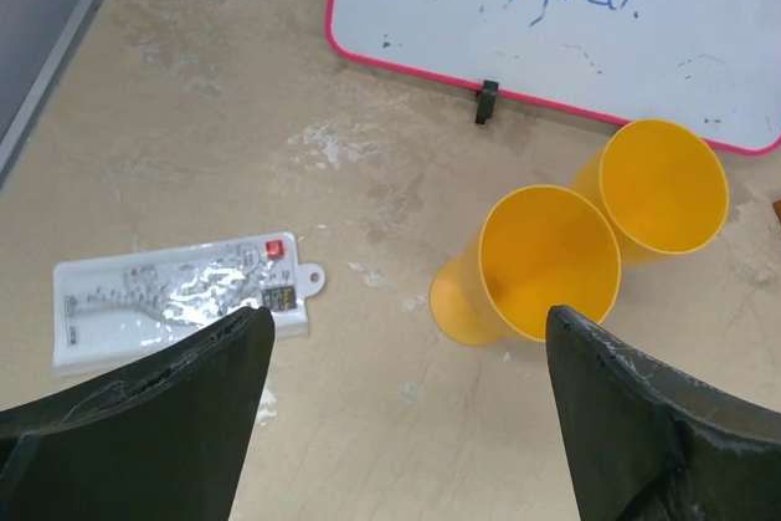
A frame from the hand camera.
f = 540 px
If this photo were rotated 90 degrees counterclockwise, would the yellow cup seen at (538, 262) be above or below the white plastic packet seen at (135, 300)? Above.
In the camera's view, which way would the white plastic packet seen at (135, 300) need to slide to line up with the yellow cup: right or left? Right.
